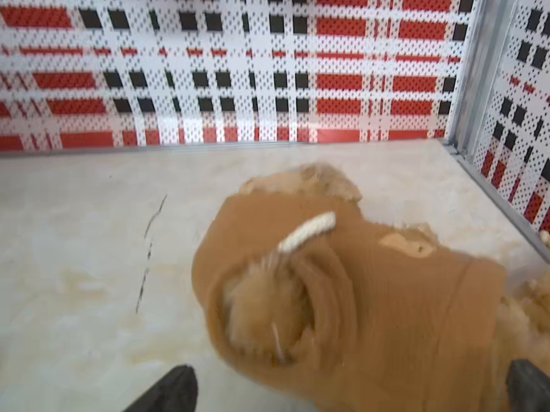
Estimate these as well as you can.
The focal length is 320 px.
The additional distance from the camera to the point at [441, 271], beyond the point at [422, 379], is 0.024 meters.
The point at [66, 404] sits 0.220 meters from the camera.
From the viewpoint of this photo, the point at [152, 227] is 0.349 meters away.
